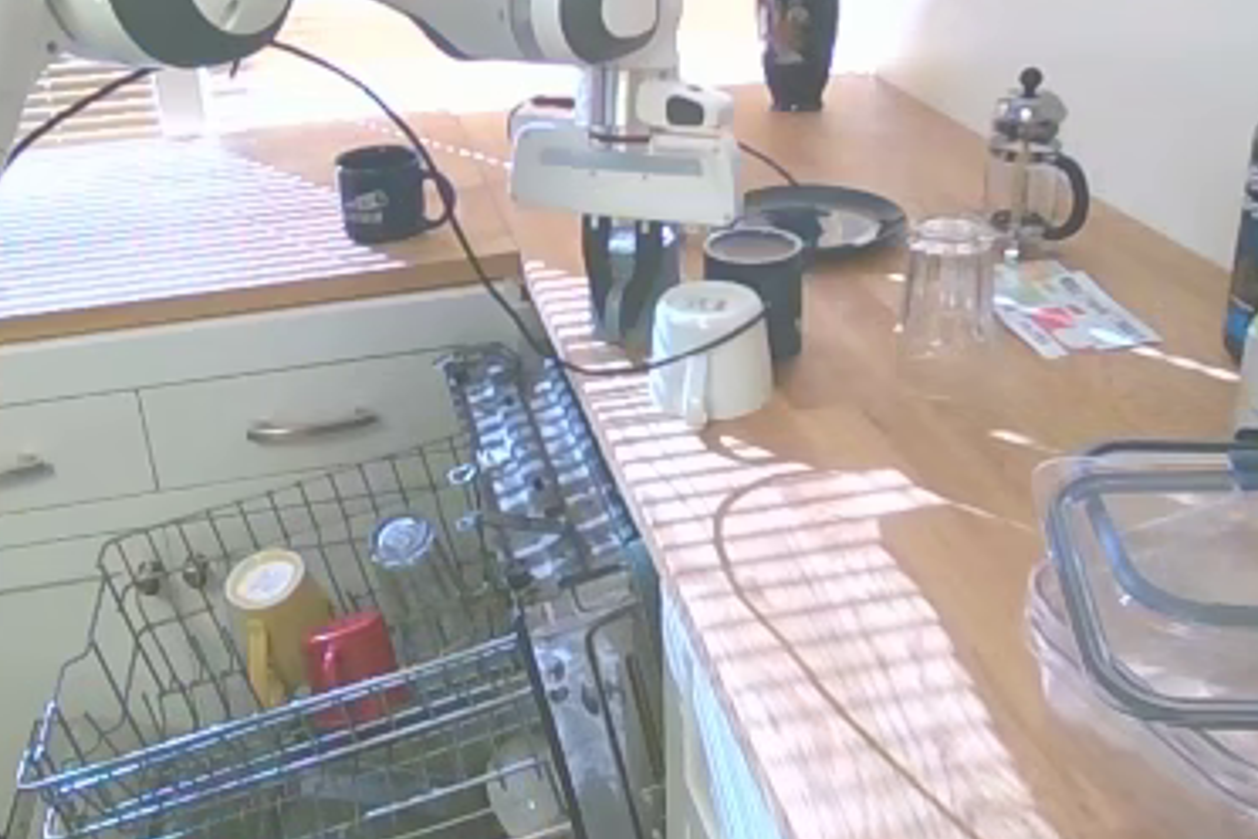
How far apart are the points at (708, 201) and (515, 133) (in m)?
0.178
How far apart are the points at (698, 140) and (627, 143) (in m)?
0.060
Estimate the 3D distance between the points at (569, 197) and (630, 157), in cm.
6.5
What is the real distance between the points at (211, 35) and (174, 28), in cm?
1.8
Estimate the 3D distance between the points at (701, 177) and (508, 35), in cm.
19.8
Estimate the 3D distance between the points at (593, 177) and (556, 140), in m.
0.045
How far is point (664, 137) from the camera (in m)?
1.060
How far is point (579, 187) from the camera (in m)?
1.109
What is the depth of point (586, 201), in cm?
111.0
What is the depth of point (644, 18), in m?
0.998
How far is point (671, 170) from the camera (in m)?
1.077
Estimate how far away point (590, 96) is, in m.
1.062
